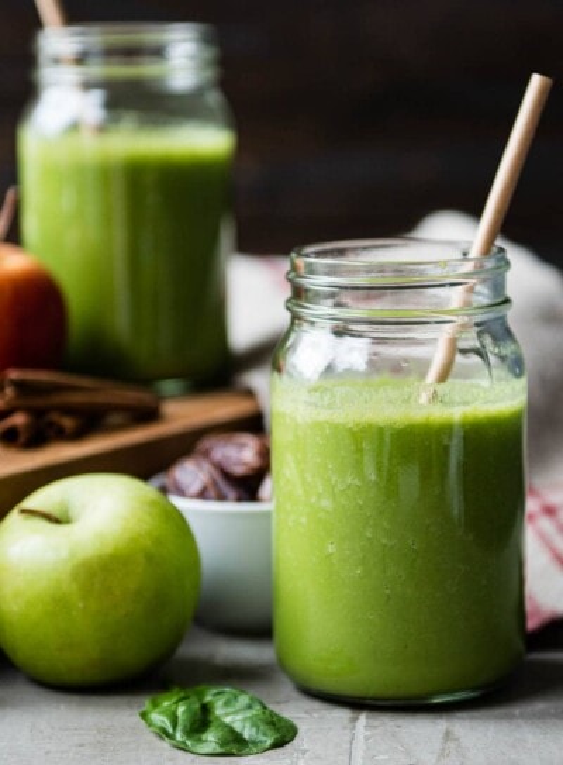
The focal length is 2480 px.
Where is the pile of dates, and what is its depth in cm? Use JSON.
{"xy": [224, 468], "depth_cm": 99.9}
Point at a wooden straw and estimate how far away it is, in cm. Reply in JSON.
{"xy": [494, 209], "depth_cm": 87.7}
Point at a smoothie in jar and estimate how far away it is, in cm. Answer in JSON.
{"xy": [134, 196], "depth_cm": 111.6}
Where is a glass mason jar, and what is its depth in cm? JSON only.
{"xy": [399, 475], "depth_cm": 87.4}
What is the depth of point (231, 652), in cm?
96.6
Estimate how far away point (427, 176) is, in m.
1.433
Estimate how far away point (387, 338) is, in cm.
89.1
